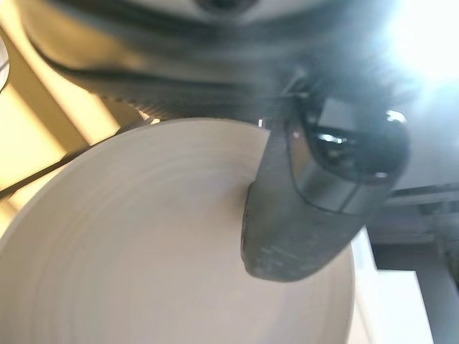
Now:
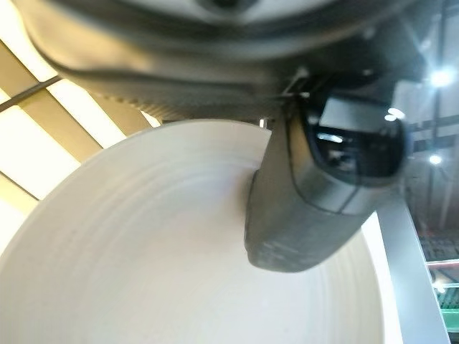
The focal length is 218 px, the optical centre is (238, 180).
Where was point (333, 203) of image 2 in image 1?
on the gripper
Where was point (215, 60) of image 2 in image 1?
moved
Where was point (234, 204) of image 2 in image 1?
moved
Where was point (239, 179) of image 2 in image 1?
moved
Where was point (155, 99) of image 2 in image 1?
on the gripper
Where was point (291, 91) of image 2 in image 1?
on the gripper
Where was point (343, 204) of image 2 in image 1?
on the gripper
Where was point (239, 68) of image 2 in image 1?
moved
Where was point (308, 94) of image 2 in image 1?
on the gripper
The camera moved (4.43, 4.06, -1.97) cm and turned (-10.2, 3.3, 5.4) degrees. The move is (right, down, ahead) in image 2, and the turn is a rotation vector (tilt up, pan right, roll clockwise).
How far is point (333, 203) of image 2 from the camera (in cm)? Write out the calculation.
In image 1: it moves with the camera, so can't triangulate
Depth by eye ≈ 4.1 cm
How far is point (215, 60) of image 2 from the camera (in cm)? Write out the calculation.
In image 1: it moved, so can't triangulate
Depth by eye ≈ 4.5 cm
